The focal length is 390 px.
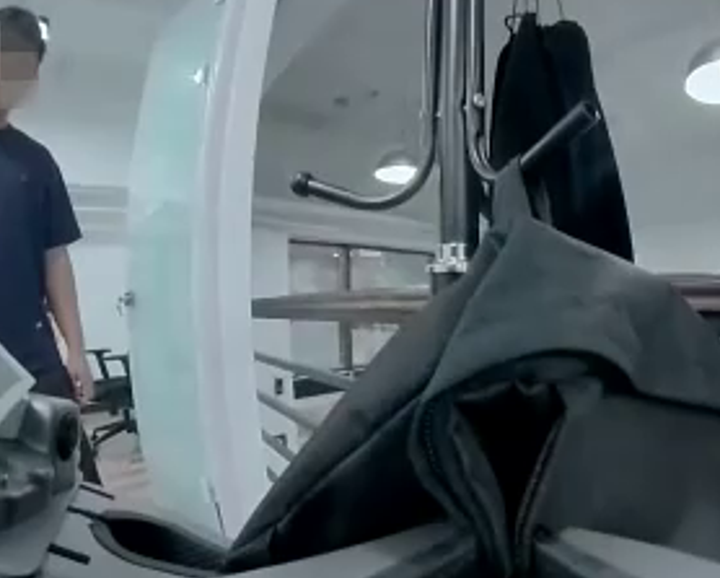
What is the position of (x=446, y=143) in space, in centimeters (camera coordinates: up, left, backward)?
(11.2, -6.1, -29.0)

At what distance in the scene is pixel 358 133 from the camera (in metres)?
4.366

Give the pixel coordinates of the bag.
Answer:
[511,387]

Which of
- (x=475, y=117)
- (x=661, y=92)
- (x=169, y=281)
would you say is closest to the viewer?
(x=475, y=117)

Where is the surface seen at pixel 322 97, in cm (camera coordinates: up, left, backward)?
(187.0, 44.1, -388.1)

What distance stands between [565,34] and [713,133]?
4537mm

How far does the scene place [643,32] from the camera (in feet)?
7.467

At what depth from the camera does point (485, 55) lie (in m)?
0.280

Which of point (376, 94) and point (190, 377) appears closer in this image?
point (190, 377)

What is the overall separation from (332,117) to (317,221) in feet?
3.651

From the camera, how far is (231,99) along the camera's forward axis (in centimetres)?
128.4

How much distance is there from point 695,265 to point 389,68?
167.61 inches

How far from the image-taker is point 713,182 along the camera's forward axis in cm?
326.0

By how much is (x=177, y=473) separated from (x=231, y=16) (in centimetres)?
161.8

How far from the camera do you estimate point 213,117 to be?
1.257m

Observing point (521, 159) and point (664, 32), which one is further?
point (664, 32)

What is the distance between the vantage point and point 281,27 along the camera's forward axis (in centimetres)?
157.4

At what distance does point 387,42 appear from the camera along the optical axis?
302.3 cm
